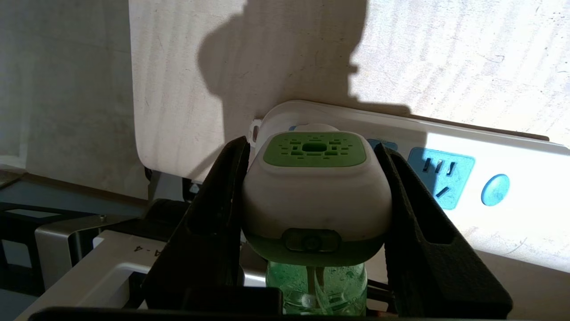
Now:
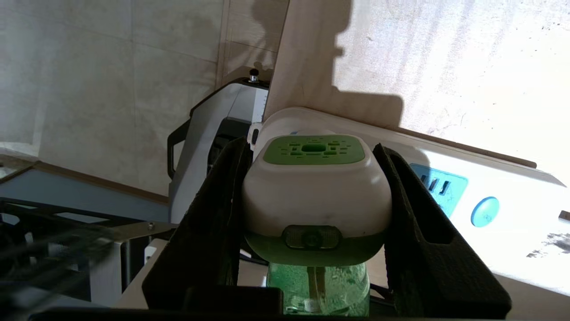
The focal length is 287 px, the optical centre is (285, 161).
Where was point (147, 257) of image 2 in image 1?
[95, 246]
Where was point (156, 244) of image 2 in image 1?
[104, 235]
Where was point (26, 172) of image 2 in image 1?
[14, 184]
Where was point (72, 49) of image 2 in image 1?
[51, 60]
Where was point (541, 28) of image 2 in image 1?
out of view
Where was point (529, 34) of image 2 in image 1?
out of view
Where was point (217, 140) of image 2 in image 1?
hidden
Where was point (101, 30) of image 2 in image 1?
[77, 39]
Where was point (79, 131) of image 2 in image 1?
[64, 141]
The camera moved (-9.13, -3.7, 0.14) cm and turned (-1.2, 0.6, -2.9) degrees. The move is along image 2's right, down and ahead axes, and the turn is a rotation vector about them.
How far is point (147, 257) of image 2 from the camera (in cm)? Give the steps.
Match in image 1: (95, 246)
Lens distortion: small
Without the rotation = (95, 246) rotated by (1.2, -0.6, 2.9) degrees = (88, 230)
Disparity in x = 88 - 147 = -59 px
Pixels from centre = 88 - 285 = -197 px
Depth = (focal length * move right - pixels from centre * move ahead) / disparity = (287 * (-9.13) - (-197) * 0.14) / (-59) = (-2620.31 - (-27.58)) / (-59) = -2592.73 / (-59) = 43.9 cm
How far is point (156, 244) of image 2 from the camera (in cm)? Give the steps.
Match in image 1: (104, 235)
Lens distortion: small
Without the rotation = (104, 235) rotated by (1.2, -0.6, 2.9) degrees = (97, 220)
Disparity in x = 97 - 156 = -59 px
Pixels from centre = 97 - 285 = -188 px
Depth = (focal length * move right - pixels from centre * move ahead) / disparity = (287 * (-9.13) - (-188) * 0.14) / (-59) = (-2620.31 - (-26.32)) / (-59) = -2593.99 / (-59) = 44.0 cm
